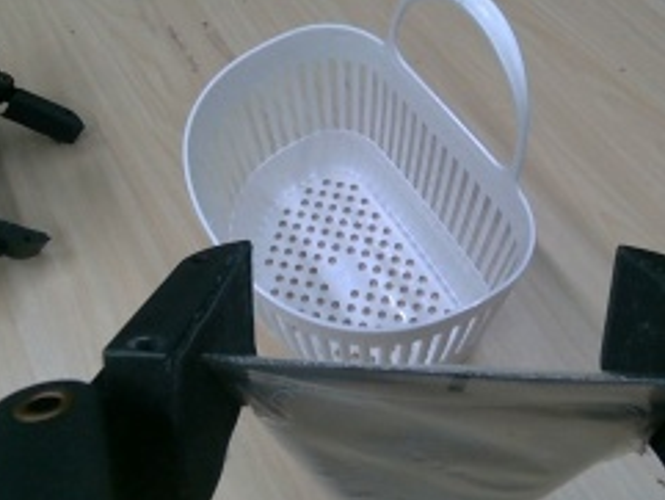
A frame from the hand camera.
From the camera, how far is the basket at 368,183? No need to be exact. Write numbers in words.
Thirty-five centimetres
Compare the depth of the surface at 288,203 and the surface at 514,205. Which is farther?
The surface at 288,203
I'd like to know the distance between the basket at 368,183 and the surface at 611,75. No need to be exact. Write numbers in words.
Nineteen centimetres
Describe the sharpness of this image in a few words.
Slightly soft and low-resolution.
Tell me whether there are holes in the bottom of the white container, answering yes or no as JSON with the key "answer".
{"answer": "yes"}
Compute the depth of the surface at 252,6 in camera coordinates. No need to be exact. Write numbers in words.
Forty-four centimetres
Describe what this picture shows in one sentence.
A black gripper holds a flat, shiny silvery-grey item in front of an empty white plastic basket with a handle, on a light wood-grain surface.
